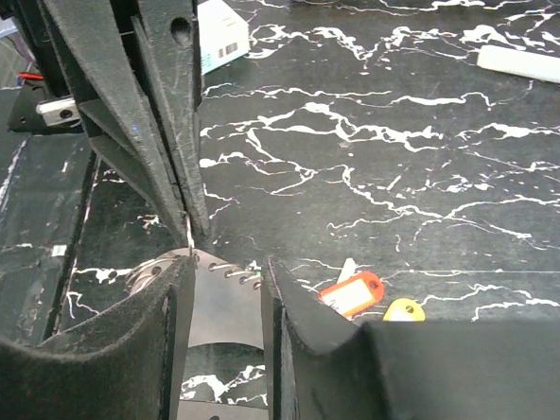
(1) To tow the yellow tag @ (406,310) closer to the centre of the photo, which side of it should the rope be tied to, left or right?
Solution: left
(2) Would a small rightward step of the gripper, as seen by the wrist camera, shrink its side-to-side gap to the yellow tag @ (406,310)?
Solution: yes
